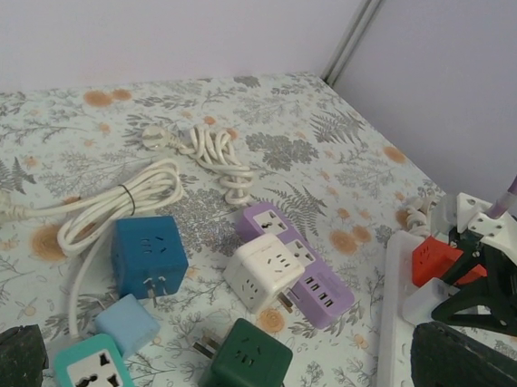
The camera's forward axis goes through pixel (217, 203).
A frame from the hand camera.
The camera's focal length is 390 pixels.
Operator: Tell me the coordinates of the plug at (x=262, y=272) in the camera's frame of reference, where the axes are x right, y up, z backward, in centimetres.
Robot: (4.4, -6.8, -38.7)
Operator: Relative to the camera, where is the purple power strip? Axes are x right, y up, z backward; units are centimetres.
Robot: (11.3, -10.0, -42.7)
